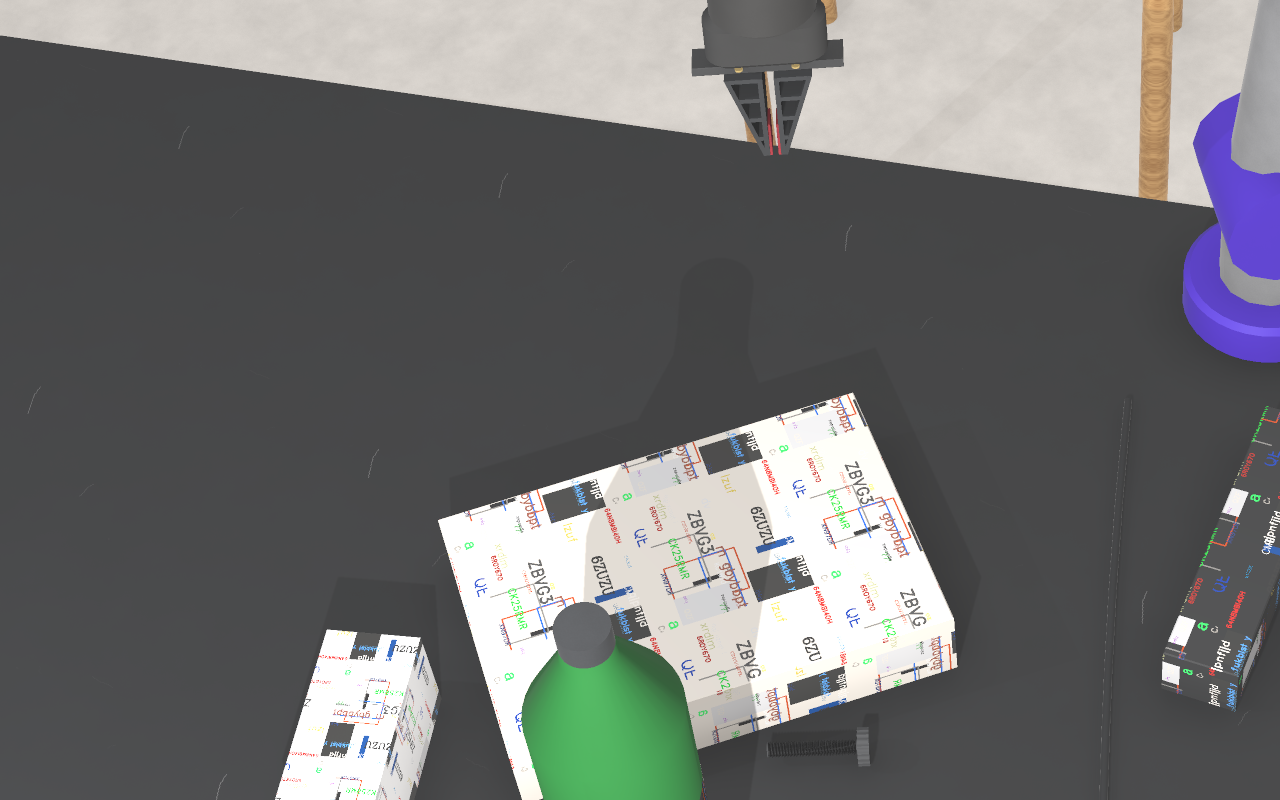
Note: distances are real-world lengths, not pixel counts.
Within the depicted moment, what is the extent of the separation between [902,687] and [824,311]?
1.037ft

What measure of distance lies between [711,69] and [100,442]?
1.819 ft

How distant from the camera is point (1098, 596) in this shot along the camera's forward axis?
169.9 cm

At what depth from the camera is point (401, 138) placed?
6.689 feet

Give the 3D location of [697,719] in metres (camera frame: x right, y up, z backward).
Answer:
(0.035, -0.195, -1.640)

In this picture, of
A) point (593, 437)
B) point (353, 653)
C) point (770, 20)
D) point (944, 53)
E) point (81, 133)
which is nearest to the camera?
point (770, 20)

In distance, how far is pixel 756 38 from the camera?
5.139 feet

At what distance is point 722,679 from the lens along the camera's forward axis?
163.0cm

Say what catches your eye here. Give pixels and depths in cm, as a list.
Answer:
- box (715, 575): 167.9 cm

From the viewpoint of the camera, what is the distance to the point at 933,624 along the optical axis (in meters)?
1.635

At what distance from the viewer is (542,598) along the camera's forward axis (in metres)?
1.685

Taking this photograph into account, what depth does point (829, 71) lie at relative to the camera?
2.962 meters

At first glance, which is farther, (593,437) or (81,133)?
(81,133)

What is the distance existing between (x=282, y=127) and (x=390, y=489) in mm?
374

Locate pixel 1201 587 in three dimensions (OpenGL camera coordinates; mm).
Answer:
(344, -115, -1645)

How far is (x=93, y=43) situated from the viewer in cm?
314.9

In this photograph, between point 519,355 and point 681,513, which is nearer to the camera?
point 681,513

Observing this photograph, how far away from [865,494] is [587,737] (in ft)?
1.255
